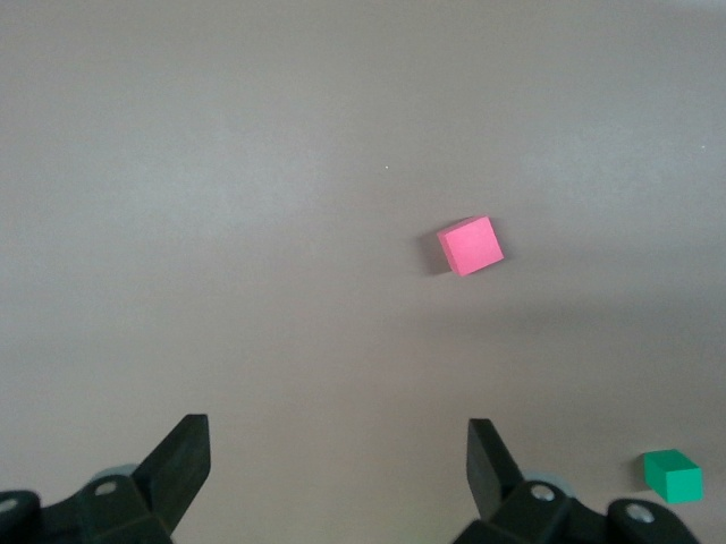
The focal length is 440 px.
pixel (64, 399) → pixel (488, 37) length (millimeters) = 798
pixel (179, 126) depth (millimeters) = 597
pixel (217, 282) z distance from camera (millimeters) = 628
measured depth of pixel (488, 37) (millimeters) = 577
pixel (64, 399) distance from lens (millimeters) = 655
